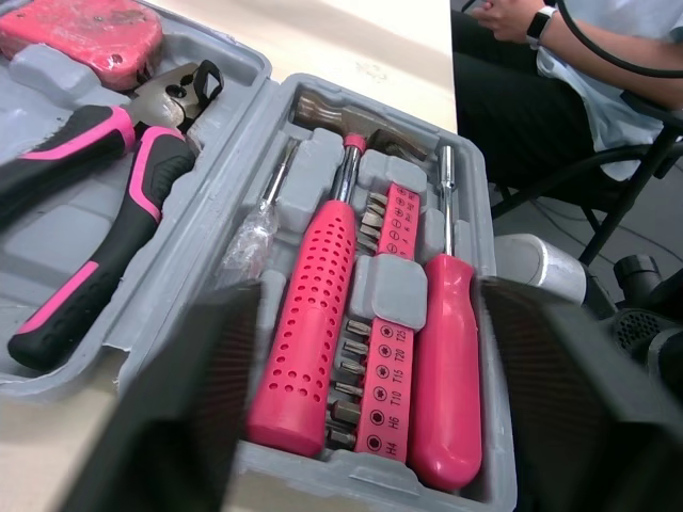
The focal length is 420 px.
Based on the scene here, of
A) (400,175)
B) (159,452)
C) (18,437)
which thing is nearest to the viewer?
(159,452)

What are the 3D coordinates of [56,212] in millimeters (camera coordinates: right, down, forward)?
(-99, -14, 144)

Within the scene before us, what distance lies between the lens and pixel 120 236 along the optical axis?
142mm

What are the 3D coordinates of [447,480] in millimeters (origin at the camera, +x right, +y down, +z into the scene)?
(33, 69, 124)

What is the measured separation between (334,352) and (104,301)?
76 mm

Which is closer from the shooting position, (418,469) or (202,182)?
(418,469)

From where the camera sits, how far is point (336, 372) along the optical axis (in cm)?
14.4

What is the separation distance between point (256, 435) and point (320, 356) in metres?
0.032

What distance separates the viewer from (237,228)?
0.535 ft

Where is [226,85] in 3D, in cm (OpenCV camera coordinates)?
(-5.7, -8.5, 21.1)

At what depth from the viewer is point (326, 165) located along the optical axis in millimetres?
199

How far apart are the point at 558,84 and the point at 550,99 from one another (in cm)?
4.0

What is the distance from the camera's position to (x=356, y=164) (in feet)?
0.684

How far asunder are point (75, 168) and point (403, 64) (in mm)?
261

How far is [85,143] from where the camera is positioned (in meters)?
0.154

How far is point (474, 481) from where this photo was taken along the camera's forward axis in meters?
0.130

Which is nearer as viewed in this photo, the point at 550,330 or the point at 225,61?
the point at 550,330

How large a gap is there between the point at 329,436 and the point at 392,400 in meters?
0.024

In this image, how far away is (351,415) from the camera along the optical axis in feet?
0.432

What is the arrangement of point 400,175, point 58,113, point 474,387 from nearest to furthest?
point 474,387 < point 58,113 < point 400,175

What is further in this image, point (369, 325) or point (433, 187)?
point (433, 187)

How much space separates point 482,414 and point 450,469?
0.026 m

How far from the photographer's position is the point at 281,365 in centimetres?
13.1
